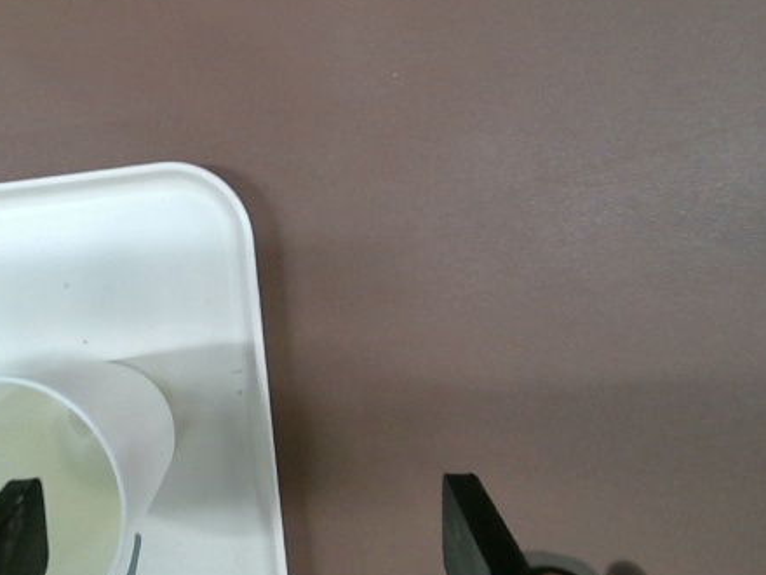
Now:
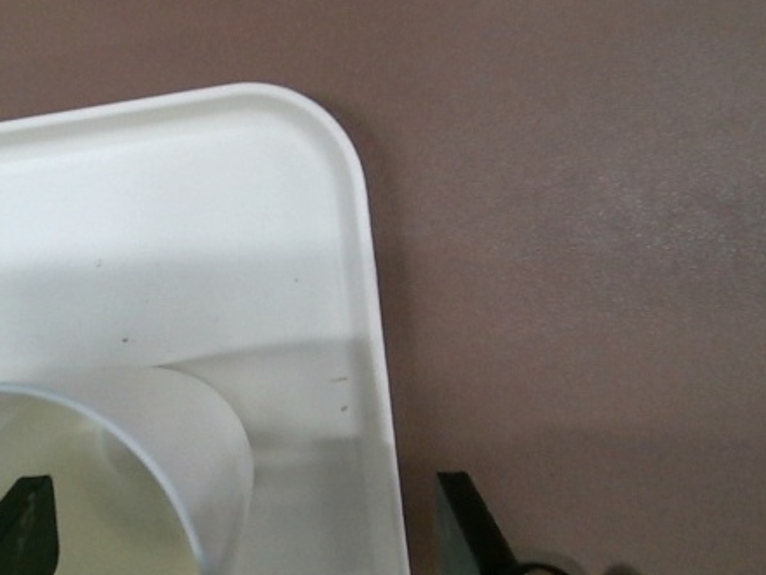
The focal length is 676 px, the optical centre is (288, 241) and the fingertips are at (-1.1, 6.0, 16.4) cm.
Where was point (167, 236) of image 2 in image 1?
[116, 267]
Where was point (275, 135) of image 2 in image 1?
[193, 197]
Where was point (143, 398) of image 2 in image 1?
[97, 386]
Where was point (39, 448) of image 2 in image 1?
[23, 419]
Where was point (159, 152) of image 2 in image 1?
[109, 208]
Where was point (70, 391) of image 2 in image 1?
[46, 381]
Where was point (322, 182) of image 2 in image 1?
[225, 232]
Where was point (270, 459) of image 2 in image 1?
[187, 428]
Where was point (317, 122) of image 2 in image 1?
[220, 192]
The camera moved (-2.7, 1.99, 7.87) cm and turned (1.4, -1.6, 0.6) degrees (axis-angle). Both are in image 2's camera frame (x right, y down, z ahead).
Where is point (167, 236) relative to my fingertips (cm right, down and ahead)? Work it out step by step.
Same point in image 1: (116, 267)
Lens distortion: small
Corrected for the turn = (116, 267) rotated by (-1.4, 1.6, -0.6) degrees = (136, 285)
Disparity in y = 285 − 236 = 49 px
Pixels from centre = 285 − 241 = 44 px
Depth = (focal length × move down − pixels from centre × move ahead) / disparity = (676 × 1.99 − 44 × 7.87) / 49 = (1345.24 − 346.28) / 49 = 998.96 / 49 = 20.4 cm
Right of the camera = (x − centre x) × depth / focal length = (167 − 288) × 20.4 / 676 = -3.7 cm
Down from the camera = (y − centre y) × depth / focal length = (236 − 241) × 20.4 / 676 = -0.2 cm
From the fingertips = (right, down, depth) − fingertips = (-3.7, -0.2, 20.4) − (-1.1, 6.0, 16.4) = (-2.6, -6.2, 4.0) cm
Is that point where the fingertips would close? no
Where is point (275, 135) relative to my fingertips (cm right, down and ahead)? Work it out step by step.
Same point in image 1: (193, 197)
Lens distortion: small
Corrected for the turn = (193, 197) rotated by (-1.4, 1.6, -0.6) degrees = (212, 215)
Disparity in y = 215 − 135 = 80 px
Pixels from centre = 215 − 241 = -26 px
Depth = (focal length × move down − pixels from centre × move ahead) / disparity = (676 × 1.99 − (-26) × 7.87) / 80 = (1345.24 − (-204.62)) / 80 = 1549.86 / 80 = 19.4 cm
Right of the camera = (x − centre x) × depth / focal length = (275 − 288) × 19.4 / 676 = -0.4 cm
Down from the camera = (y − centre y) × depth / focal length = (135 − 241) × 19.4 / 676 = -3.0 cm
From the fingertips = (right, down, depth) − fingertips = (-0.4, -3.0, 19.4) − (-1.1, 6.0, 16.4) = (0.7, -9.0, 3.0) cm
Is that point where the fingertips would close? no
